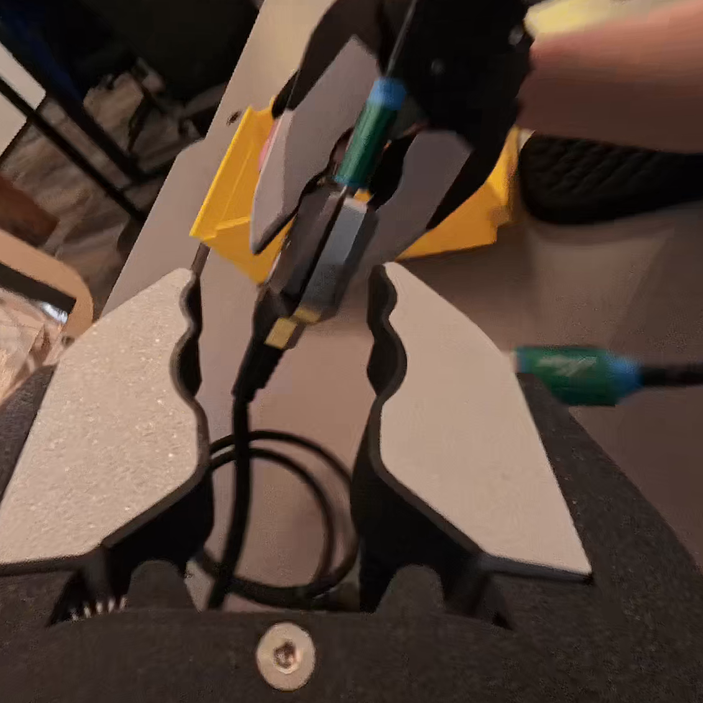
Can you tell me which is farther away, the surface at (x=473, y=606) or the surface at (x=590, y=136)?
The more distant is the surface at (x=590, y=136).
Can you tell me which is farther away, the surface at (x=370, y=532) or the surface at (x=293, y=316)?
The more distant is the surface at (x=293, y=316).
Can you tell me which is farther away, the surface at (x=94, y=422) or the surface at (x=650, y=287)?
The more distant is the surface at (x=650, y=287).
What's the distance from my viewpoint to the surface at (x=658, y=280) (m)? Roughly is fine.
Estimated at 0.38m.
